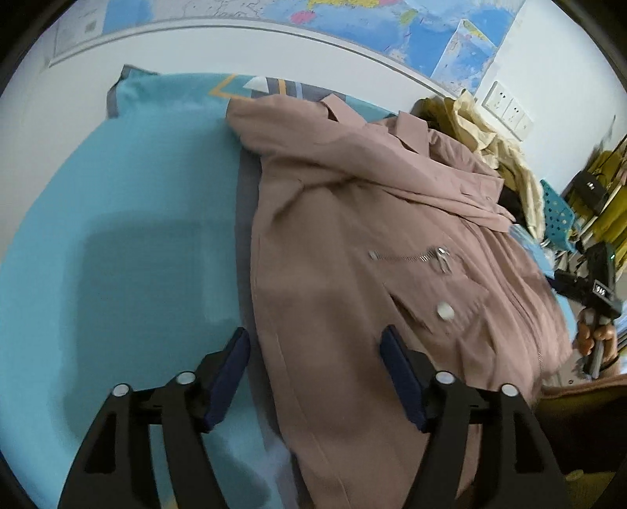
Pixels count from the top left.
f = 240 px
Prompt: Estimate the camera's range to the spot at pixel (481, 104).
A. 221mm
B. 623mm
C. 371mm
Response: C. 371mm

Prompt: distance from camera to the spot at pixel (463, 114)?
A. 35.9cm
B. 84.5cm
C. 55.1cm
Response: A. 35.9cm

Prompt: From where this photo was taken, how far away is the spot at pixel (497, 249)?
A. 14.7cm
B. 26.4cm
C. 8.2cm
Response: B. 26.4cm

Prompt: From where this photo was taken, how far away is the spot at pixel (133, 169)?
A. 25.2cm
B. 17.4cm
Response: B. 17.4cm

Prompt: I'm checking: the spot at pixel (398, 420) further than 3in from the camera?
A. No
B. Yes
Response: B. Yes

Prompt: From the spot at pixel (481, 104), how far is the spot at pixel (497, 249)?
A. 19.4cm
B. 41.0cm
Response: B. 41.0cm

